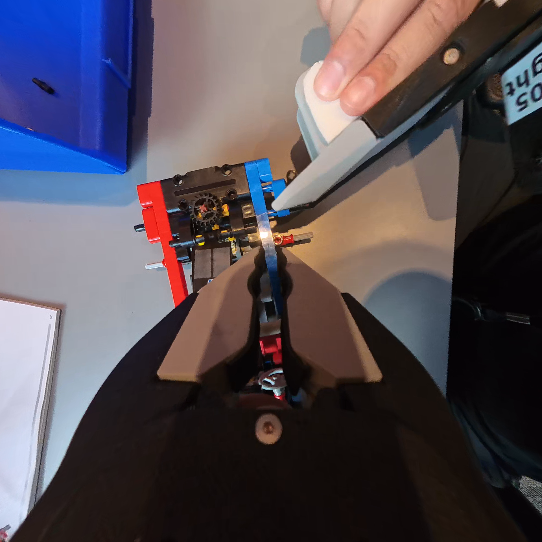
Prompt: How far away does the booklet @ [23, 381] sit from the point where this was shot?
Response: Depth: 0.204 m.

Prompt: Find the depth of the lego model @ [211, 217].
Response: 0.144 m.

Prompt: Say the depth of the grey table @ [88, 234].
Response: The camera is 0.199 m from the grey table @ [88, 234].

